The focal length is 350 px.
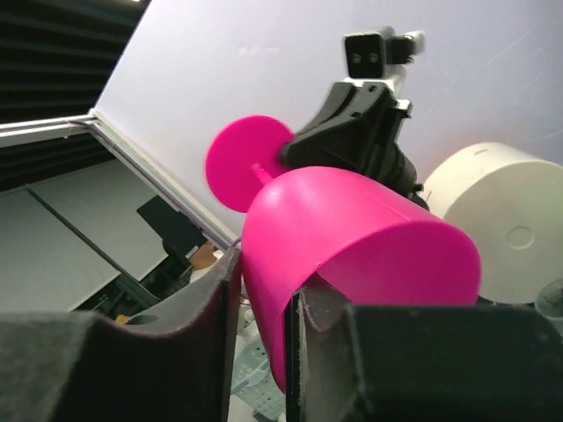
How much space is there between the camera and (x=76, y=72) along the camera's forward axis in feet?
9.043

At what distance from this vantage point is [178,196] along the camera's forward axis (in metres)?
0.891

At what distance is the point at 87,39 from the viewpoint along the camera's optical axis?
262.7 centimetres

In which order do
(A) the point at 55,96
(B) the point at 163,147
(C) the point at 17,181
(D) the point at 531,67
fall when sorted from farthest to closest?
(C) the point at 17,181 → (A) the point at 55,96 → (B) the point at 163,147 → (D) the point at 531,67

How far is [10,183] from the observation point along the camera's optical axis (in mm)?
3086

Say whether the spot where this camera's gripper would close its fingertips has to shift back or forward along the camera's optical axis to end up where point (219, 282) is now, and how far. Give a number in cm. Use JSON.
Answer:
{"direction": "back", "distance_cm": 5.1}

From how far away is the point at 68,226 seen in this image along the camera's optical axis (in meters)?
3.184

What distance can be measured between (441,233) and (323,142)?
0.524 feet

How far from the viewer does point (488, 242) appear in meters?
0.538

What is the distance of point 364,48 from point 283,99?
47.0cm

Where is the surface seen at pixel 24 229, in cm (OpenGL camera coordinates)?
(-223.1, -13.5, -295.9)

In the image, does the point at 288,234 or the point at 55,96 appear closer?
the point at 288,234

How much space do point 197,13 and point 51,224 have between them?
309.6 cm

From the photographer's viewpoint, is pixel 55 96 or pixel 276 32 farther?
pixel 55 96

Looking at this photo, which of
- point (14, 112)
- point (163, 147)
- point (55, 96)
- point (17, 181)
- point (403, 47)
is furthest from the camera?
point (17, 181)

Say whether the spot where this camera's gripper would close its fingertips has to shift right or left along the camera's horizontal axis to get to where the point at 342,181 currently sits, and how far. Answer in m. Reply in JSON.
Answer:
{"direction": "right", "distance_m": 0.032}

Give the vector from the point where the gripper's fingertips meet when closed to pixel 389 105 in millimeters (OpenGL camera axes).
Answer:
(100, 110, -148)

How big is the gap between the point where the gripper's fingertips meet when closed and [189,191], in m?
0.798

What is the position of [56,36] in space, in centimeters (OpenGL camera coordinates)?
(-160.3, 126.4, -243.3)

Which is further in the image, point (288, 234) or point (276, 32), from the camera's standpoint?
point (276, 32)

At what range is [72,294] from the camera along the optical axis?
286.9 centimetres

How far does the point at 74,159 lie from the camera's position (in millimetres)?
3563

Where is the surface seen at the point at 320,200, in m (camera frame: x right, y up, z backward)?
(0.014, 0.005, -0.126)

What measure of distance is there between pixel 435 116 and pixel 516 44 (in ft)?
0.585

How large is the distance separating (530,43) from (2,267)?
11.310 ft

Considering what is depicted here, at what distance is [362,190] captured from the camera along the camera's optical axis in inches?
5.06

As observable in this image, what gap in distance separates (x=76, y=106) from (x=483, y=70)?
3.275 m
